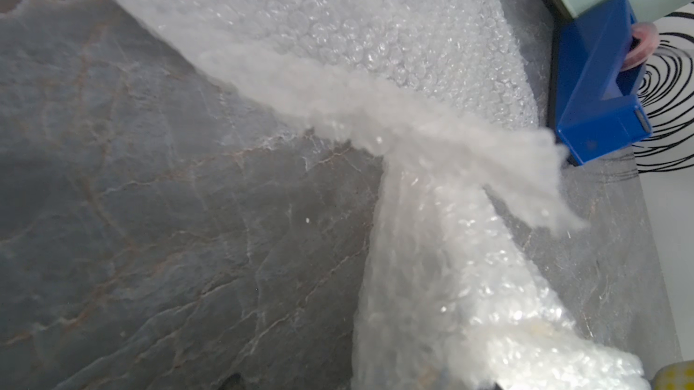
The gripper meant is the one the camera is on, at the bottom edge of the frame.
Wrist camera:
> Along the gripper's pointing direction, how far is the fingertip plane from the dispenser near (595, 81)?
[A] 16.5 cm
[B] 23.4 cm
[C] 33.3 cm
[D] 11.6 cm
[B] 23.4 cm
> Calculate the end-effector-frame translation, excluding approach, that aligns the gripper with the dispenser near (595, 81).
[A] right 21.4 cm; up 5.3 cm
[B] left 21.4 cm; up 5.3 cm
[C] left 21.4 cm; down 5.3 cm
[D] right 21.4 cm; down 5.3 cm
[A] right 21.4 cm; up 5.3 cm
